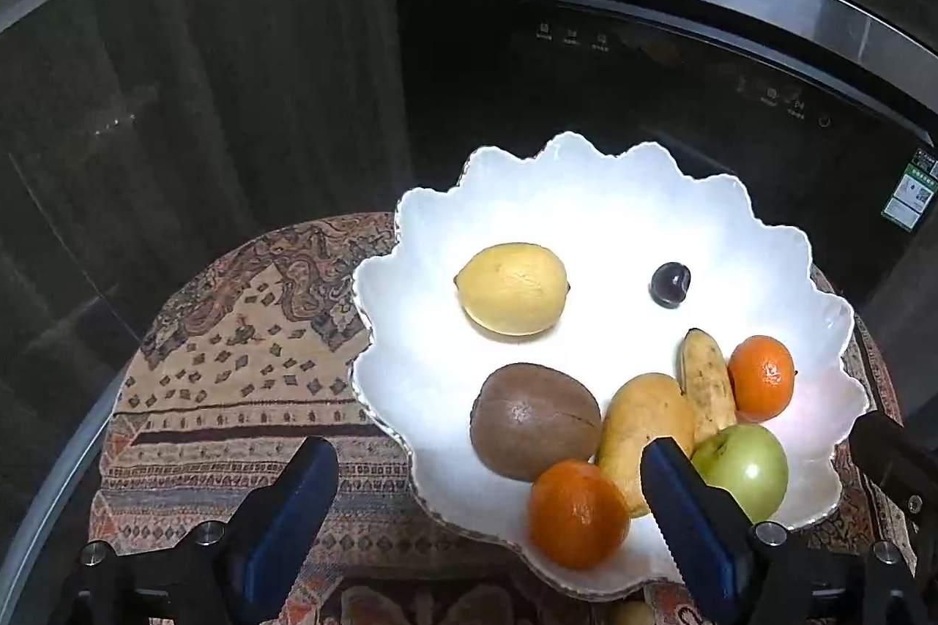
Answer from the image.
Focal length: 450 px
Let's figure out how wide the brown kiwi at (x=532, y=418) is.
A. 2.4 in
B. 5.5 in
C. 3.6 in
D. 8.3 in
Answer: A. 2.4 in
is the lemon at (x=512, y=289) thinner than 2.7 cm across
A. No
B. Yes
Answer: A. No
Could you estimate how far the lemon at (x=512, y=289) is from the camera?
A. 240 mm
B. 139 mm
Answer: A. 240 mm
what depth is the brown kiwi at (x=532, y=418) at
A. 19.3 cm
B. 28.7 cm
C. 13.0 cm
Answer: A. 19.3 cm
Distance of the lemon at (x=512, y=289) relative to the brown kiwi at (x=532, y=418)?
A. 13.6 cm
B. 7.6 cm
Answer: B. 7.6 cm
